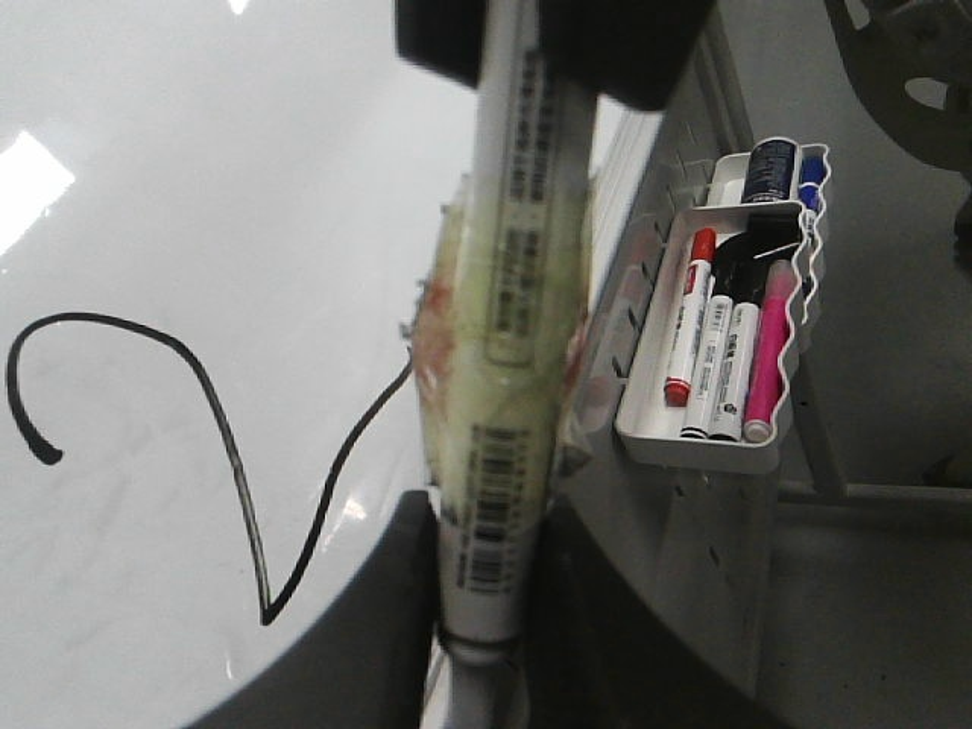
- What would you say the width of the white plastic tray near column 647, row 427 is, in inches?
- about 3.7 inches
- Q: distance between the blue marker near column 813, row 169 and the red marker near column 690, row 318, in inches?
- about 6.8 inches
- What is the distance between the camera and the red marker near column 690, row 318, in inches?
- about 18.1 inches
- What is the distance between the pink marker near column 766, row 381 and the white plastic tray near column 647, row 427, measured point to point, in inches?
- about 2.7 inches
